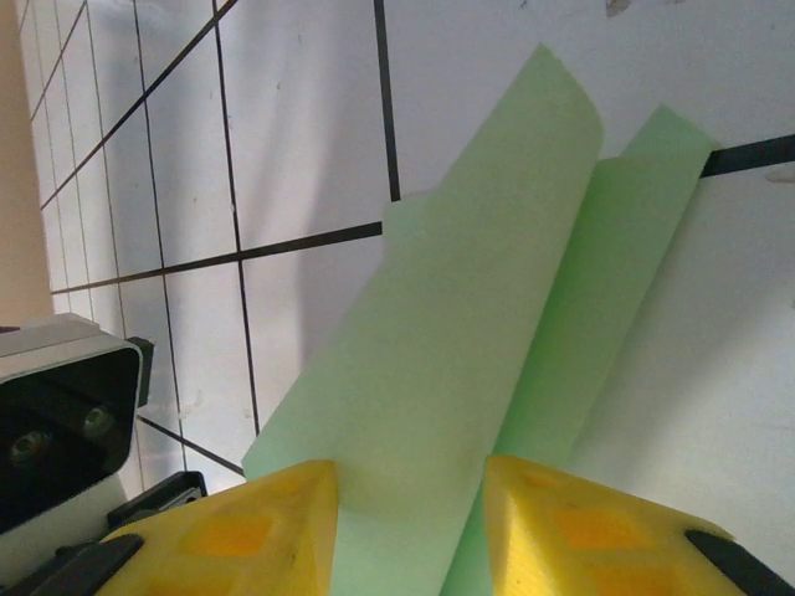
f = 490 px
Please report the left/right offset of the paper plane near 478,323 from the gripper.
Answer:
right by 12 mm
Along the hand's up/down axis, how far is the paper plane near 478,323 from the gripper's pointing line?
[A] down by 32 mm
[B] up by 32 mm
Answer:
B
If the hand keeps moving straight where it points, how far until the fingertips are level with the paper plane near 478,323?
Answer:
6 mm
